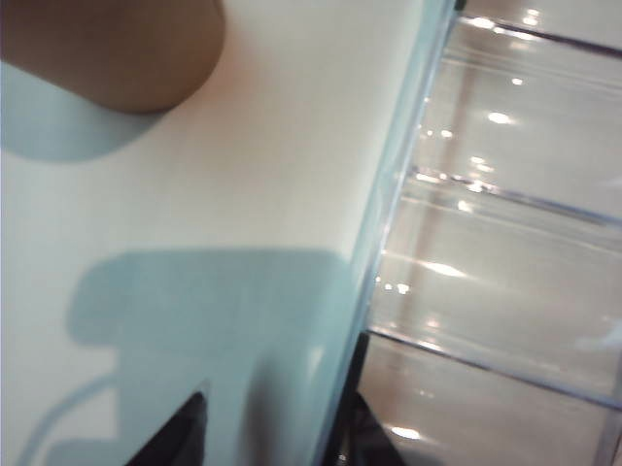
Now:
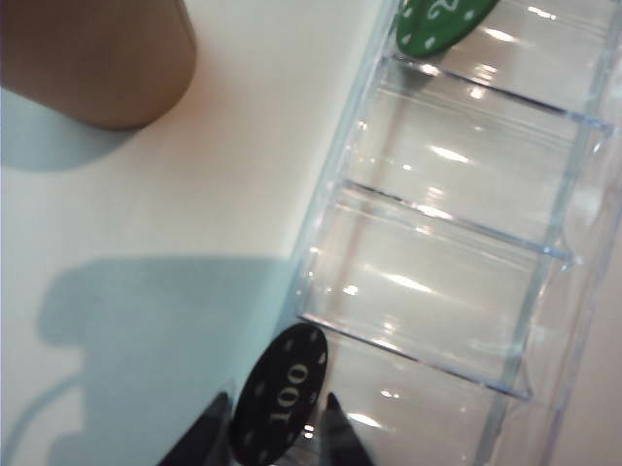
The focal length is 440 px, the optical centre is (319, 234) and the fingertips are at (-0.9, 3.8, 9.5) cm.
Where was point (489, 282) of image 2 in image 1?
[588, 276]
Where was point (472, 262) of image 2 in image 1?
[566, 254]
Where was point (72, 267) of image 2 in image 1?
[100, 262]
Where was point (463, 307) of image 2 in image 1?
[558, 308]
